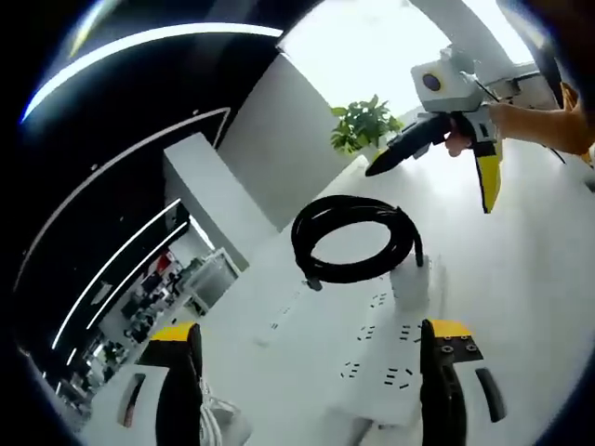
Distance between the potted plant near (x=364, y=125) and pixel (x=320, y=251) please
1: 2.0 feet 2: 1.1 feet
1
The white charger near (x=409, y=282) and the potted plant near (x=364, y=125): which is further from the camera?
1: the potted plant 2: the white charger
1
From where the camera is, is pixel (x=224, y=152) the more distant one compared to pixel (x=372, y=98)?
1: Yes 2: No
1
